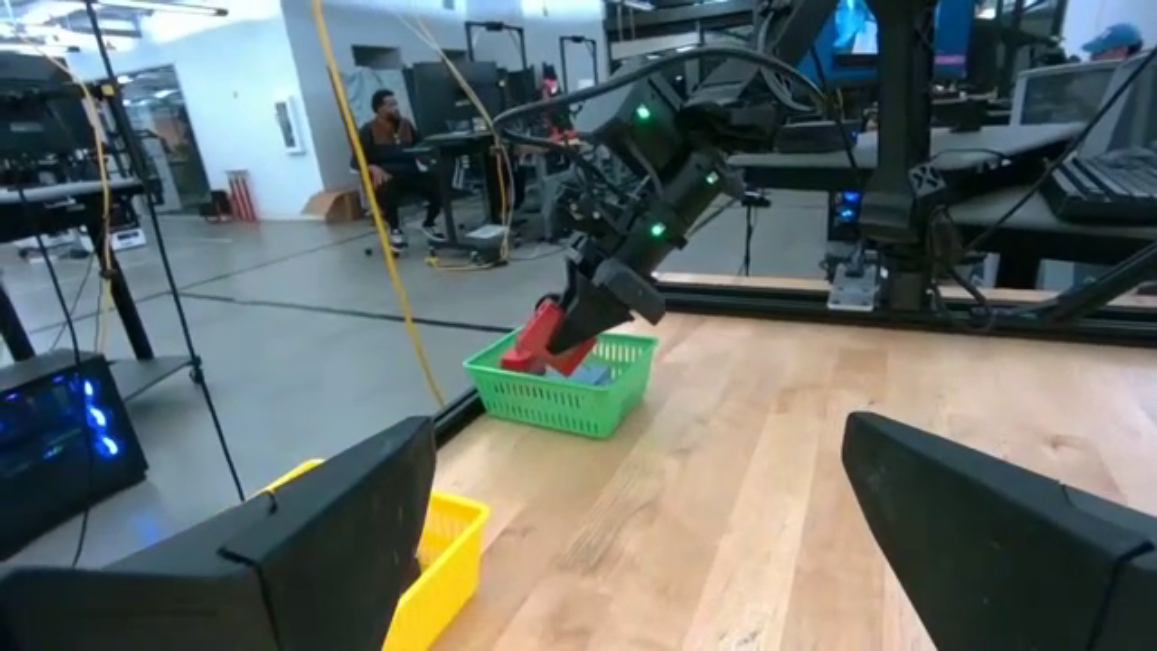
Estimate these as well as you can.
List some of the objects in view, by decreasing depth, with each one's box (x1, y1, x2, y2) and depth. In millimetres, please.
- cardboard box: [304, 188, 363, 222], 6105 mm
- computer monitor: [503, 67, 541, 110], 4936 mm
- gray object: [465, 224, 508, 250], 4611 mm
- computer monitor: [412, 61, 503, 136], 4510 mm
- computer monitor: [1011, 61, 1119, 125], 2388 mm
- black computer tower: [0, 351, 146, 559], 1943 mm
- black computer keyboard: [1041, 148, 1157, 224], 789 mm
- green plastic basket: [465, 333, 658, 439], 506 mm
- yellow plastic basket: [266, 459, 490, 651], 314 mm

